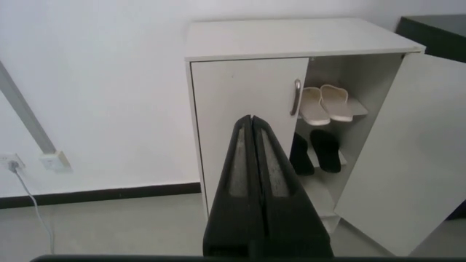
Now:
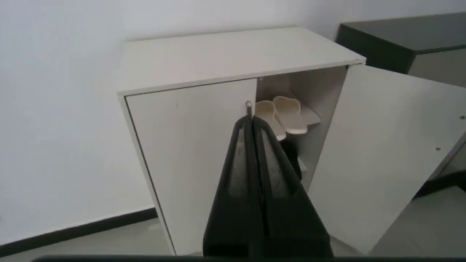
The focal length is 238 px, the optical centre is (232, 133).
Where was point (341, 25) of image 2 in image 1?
[402, 17]
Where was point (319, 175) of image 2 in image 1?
[359, 169]
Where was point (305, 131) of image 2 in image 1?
[350, 119]
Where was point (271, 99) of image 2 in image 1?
[319, 86]
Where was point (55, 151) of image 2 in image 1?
[118, 117]
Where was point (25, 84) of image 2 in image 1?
[103, 55]
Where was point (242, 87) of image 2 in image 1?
[294, 66]
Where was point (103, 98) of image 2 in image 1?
[163, 73]
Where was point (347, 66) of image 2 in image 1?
[403, 55]
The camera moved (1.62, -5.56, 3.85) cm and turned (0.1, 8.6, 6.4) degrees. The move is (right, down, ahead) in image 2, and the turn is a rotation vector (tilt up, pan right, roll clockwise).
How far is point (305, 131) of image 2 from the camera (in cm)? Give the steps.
In image 1: (350, 119)
Lens distortion: small
With the camera's turn undone = (350, 119) rotated by (-0.1, -8.6, -6.4) degrees = (306, 110)
Shift in y = 110 − 131 = -21 px
Pixels from centre = 110 − 133 = -23 px
Depth = (focal length × move down − pixels from centre × move ahead) / shift = (238 × (-5.56) − (-23) × 3.85) / (-21) = (-1323.28 − (-88.55)) / (-21) = -1234.73 / (-21) = 58.8 cm
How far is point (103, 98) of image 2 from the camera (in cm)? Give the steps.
In image 1: (163, 73)
Lens distortion: small
With the camera's turn undone = (163, 73) rotated by (-0.1, -8.6, -6.4) degrees = (115, 80)
Shift in y = 80 − 98 = -18 px
Pixels from centre = 80 − 133 = -53 px
Depth = (focal length × move down − pixels from centre × move ahead) / shift = (238 × (-5.56) − (-53) × 3.85) / (-18) = (-1323.28 − (-204.05)) / (-18) = -1119.23 / (-18) = 62.2 cm
